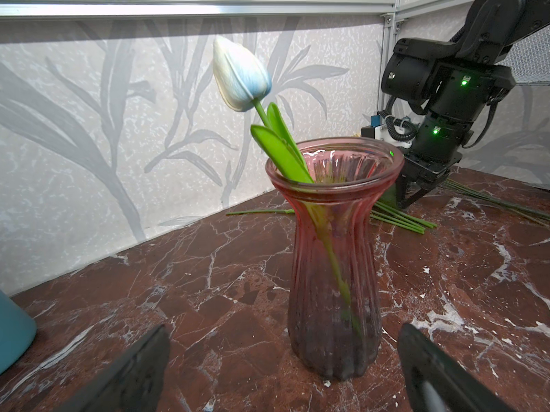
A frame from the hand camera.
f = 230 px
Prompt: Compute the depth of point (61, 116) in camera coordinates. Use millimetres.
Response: 408 millimetres

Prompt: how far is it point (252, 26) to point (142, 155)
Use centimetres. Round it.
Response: 36 centimetres

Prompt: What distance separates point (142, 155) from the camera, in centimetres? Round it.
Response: 49 centimetres

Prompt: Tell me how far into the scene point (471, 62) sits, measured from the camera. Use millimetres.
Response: 259 millimetres

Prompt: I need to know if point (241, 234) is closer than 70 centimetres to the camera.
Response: yes

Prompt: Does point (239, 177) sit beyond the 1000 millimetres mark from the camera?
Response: no

